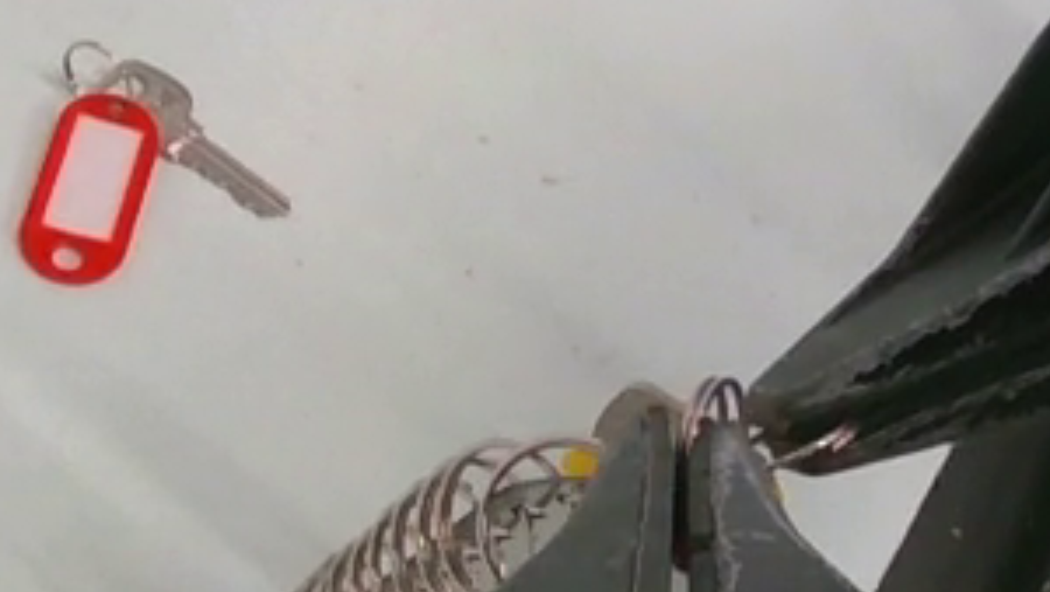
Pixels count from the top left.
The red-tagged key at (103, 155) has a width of 23 mm.
